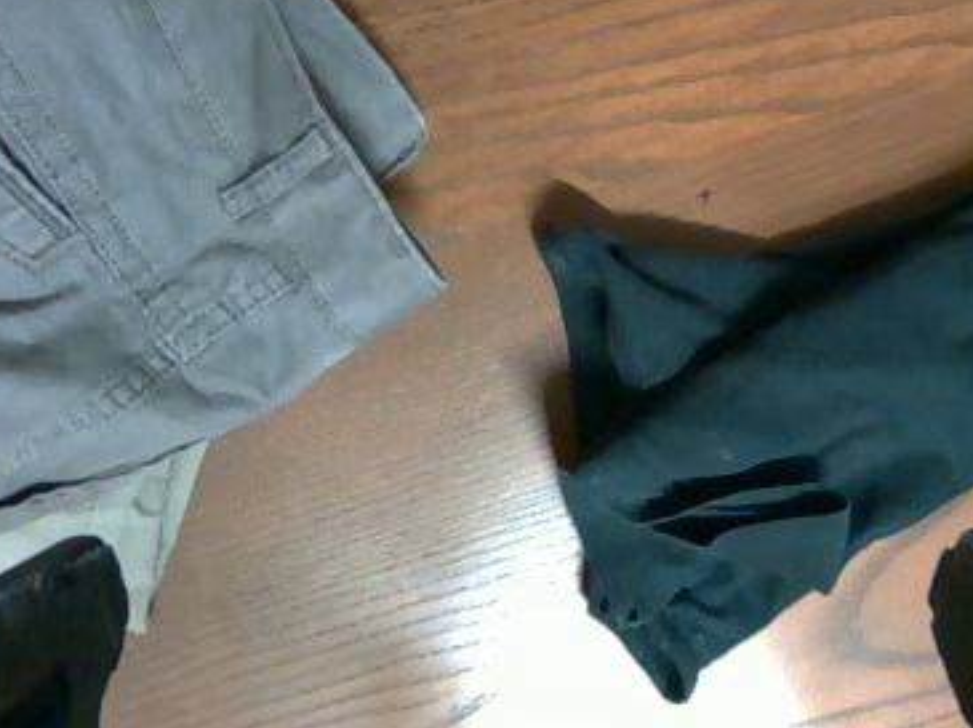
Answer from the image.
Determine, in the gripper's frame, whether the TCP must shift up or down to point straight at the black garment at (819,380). Down.
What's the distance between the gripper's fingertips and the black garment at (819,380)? ~25.8 centimeters.
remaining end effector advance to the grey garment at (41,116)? ~18.5 centimeters.
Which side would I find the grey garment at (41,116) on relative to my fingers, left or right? Left.
